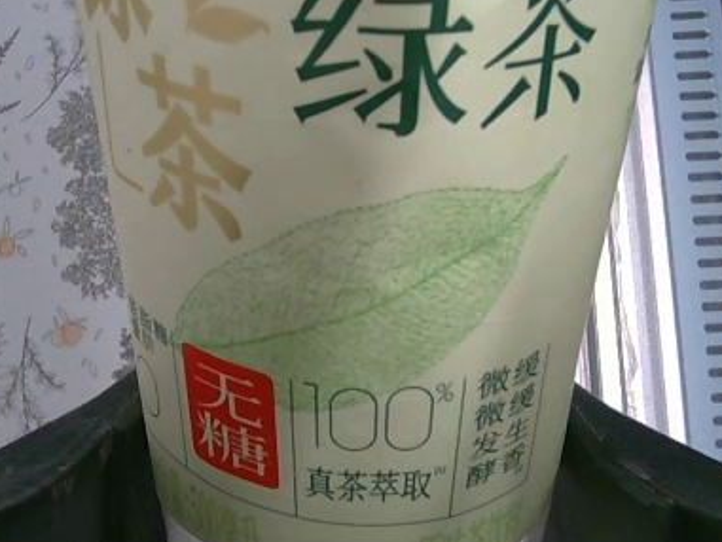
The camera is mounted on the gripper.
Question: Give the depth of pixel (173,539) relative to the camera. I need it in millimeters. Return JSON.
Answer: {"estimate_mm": 103}

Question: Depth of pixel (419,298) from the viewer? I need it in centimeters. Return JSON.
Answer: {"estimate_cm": 7}

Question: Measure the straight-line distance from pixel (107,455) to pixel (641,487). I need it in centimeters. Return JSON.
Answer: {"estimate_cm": 6}

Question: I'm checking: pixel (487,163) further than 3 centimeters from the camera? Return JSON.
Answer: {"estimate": true}

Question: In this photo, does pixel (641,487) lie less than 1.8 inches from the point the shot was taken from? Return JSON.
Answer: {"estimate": false}

